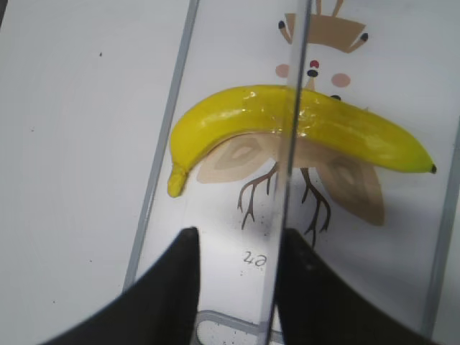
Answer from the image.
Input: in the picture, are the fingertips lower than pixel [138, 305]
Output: No
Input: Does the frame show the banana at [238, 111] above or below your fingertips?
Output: Above
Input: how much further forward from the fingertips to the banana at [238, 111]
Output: Around 14.0 centimeters
